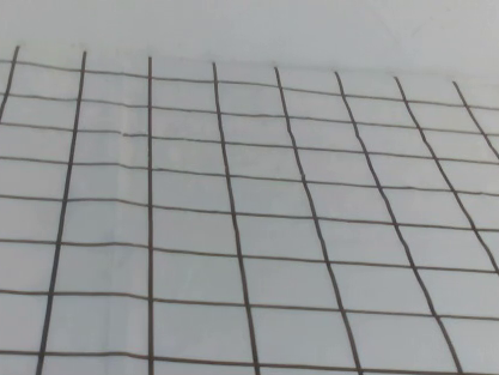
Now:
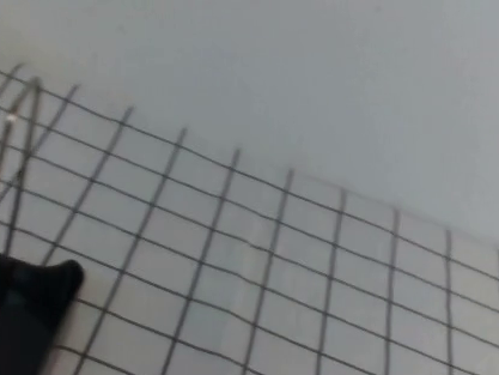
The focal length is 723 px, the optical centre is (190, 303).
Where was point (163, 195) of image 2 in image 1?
[7, 112]
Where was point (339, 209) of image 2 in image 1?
[213, 80]
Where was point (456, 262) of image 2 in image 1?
[358, 97]
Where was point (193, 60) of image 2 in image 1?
out of view
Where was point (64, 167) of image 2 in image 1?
out of view
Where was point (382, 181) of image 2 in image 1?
[251, 36]
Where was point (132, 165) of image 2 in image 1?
out of view
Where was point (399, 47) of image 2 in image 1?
out of view
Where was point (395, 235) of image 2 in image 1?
[284, 88]
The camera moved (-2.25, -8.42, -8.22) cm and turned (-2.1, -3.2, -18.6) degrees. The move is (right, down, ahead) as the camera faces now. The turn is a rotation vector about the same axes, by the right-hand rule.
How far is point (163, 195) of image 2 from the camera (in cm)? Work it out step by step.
In image 1: (7, 112)
Lens distortion: small
Without the rotation = (7, 112) rotated by (2.1, 3.2, 18.6) degrees = (121, 44)
Parallax in y = 44 - 195 = -151 px
Pixels from centre = 44 - 303 = -259 px
Depth = (focal length * move down - pixels from centre * move ahead) / parallax = (723 * (-8.42) - (-259) * (-8.22)) / (-151) = (-6087.66 - 2128.98) / (-151) = -8216.64 / (-151) = 54.4 cm
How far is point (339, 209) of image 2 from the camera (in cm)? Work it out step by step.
In image 1: (213, 80)
Lens distortion: small
Without the rotation = (213, 80) rotated by (2.1, 3.2, 18.6) degrees = (329, 76)
Parallax in y = 76 - 209 = -133 px
Pixels from centre = 76 - 303 = -227 px
Depth = (focal length * move down - pixels from centre * move ahead) / parallax = (723 * (-8.42) - (-227) * (-8.22)) / (-133) = (-6087.66 - 1865.94) / (-133) = -7953.6 / (-133) = 59.8 cm
